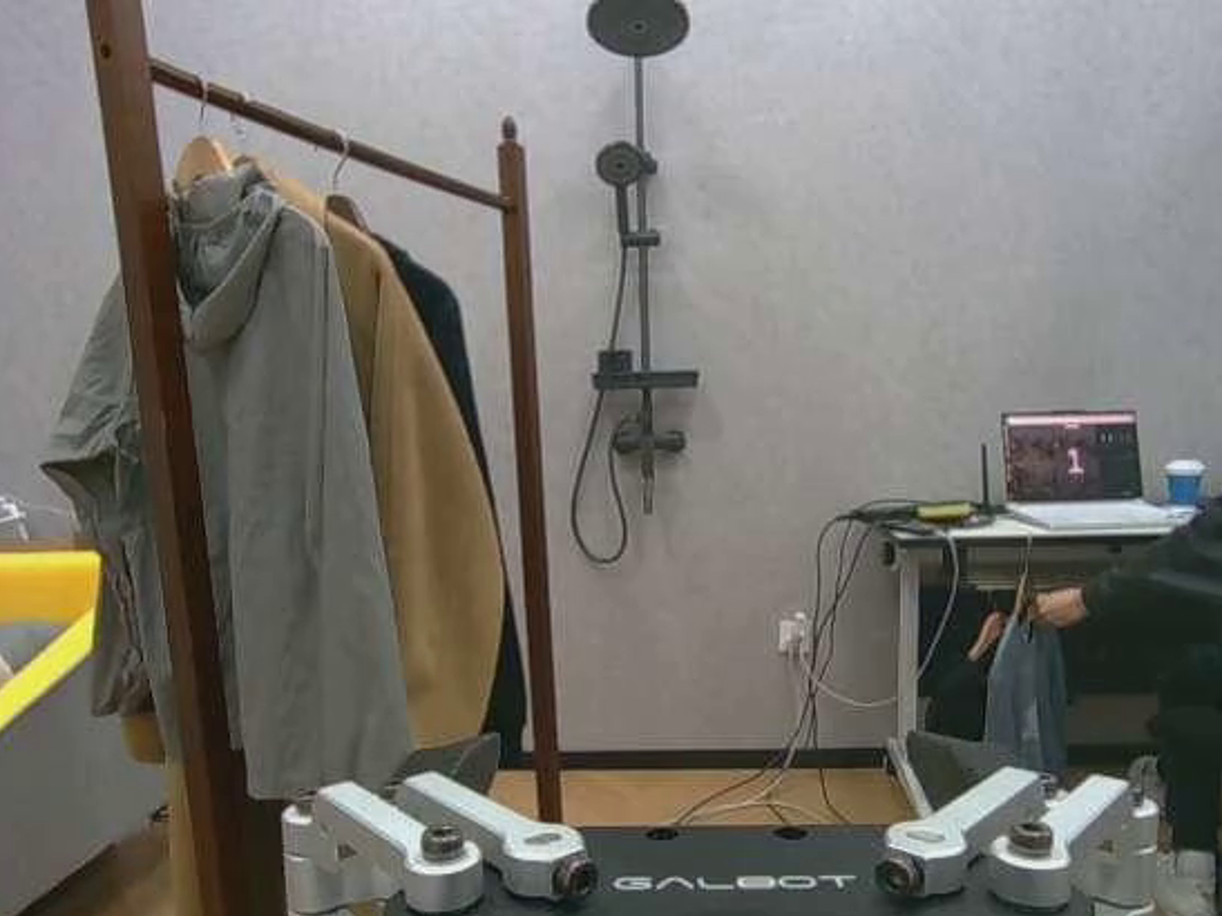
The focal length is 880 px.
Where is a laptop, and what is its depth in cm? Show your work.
Location: (1071, 463)
Endpoints: (1006, 473), (1140, 469)
Size in the image = √((1140 − 1006)² + (473 − 469)²) = 134 px
Physical size ≈ 33.6 cm
Distance from the camera = focal length × physical size / size in the image = 880 × 33.6 / 134 = 220.7 cm
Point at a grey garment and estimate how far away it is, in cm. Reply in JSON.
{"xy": [1026, 704], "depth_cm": 175.3}
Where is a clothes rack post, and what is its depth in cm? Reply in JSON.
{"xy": [128, 68], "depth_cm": 88.5}
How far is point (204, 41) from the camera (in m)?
2.280
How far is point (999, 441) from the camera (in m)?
2.327
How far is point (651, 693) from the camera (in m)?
2.484
